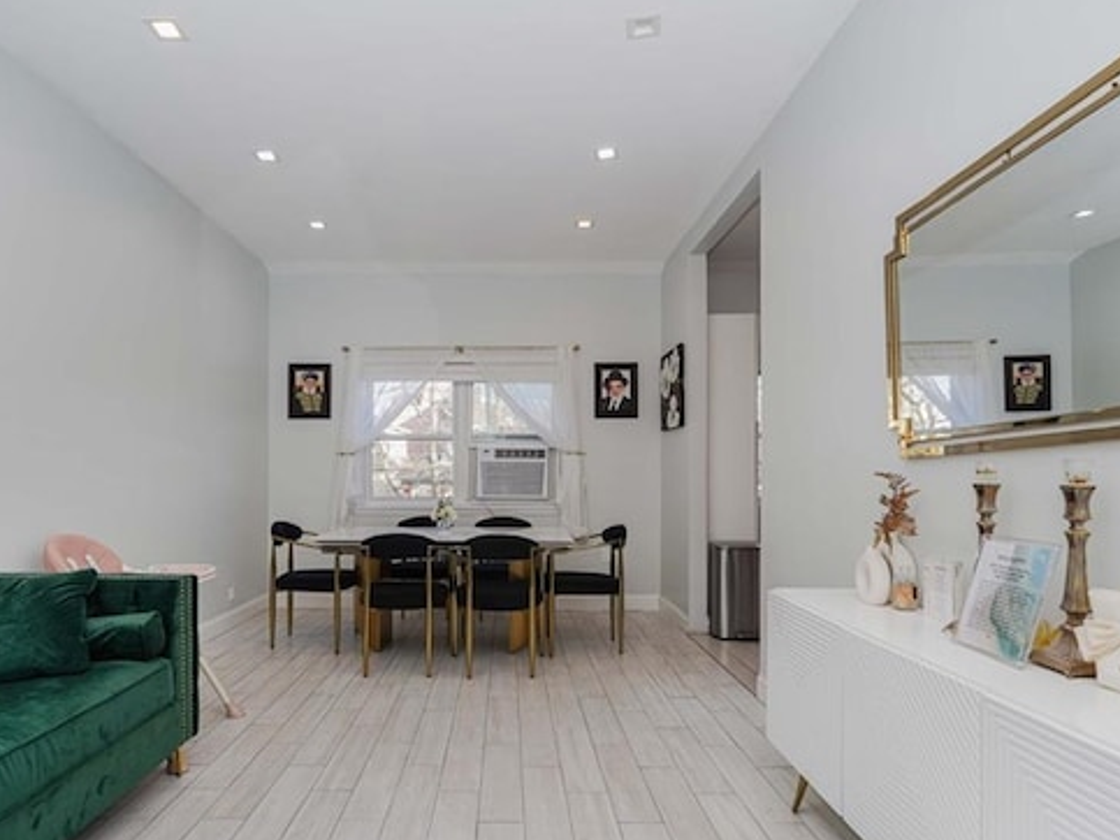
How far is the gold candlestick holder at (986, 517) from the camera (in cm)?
184.4
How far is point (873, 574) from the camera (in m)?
2.195
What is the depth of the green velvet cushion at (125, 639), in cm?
253.5
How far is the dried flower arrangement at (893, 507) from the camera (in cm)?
221.1
